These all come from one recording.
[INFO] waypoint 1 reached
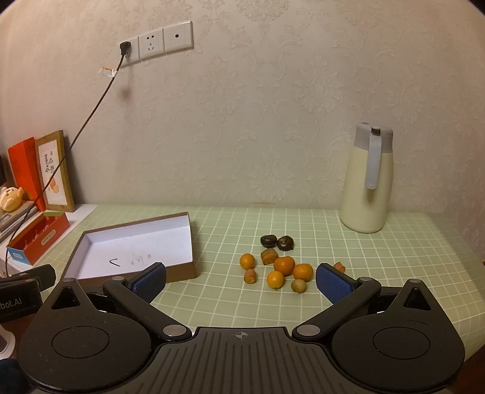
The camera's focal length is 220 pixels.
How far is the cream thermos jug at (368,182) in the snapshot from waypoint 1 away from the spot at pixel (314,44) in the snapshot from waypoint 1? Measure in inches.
15
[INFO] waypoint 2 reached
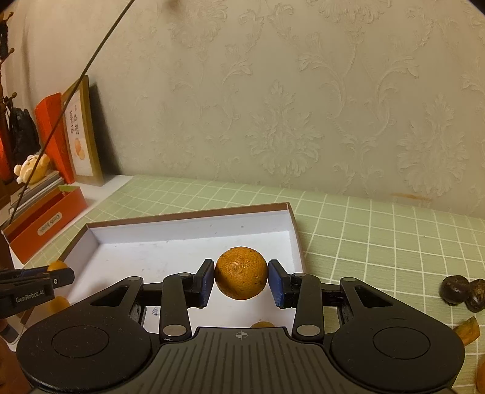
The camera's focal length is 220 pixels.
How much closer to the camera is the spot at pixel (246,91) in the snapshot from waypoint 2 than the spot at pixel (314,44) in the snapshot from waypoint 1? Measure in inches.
4
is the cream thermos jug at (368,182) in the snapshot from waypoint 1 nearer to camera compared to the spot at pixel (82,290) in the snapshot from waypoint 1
no
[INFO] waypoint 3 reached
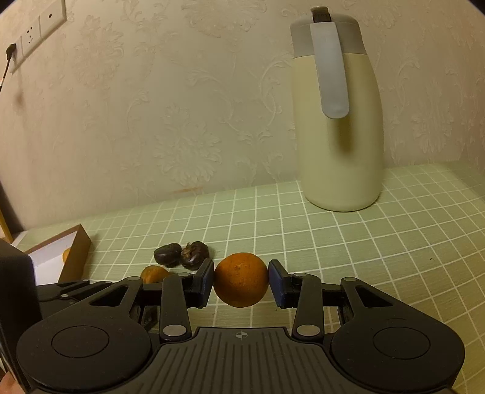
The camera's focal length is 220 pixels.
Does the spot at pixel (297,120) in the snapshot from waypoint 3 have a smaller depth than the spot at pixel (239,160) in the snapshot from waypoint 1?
yes
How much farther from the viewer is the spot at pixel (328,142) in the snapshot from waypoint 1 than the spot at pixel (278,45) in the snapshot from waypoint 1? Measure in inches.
4
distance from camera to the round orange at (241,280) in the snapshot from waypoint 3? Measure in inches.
5
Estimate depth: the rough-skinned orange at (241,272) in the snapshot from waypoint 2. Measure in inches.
5
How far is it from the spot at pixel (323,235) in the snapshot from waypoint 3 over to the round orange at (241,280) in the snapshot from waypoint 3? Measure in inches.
7
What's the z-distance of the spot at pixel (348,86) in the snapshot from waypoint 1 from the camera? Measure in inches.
20
